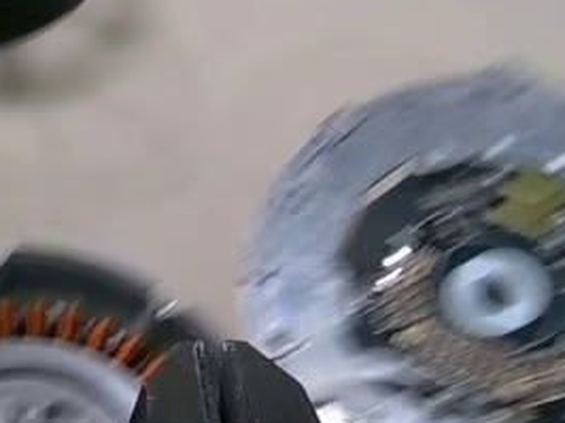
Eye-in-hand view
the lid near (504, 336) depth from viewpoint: 15cm
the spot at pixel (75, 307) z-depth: 14cm
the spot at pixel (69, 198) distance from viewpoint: 19cm
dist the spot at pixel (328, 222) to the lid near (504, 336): 4cm
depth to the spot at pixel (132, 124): 21cm
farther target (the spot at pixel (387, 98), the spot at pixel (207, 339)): the spot at pixel (387, 98)
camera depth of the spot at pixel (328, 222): 16cm
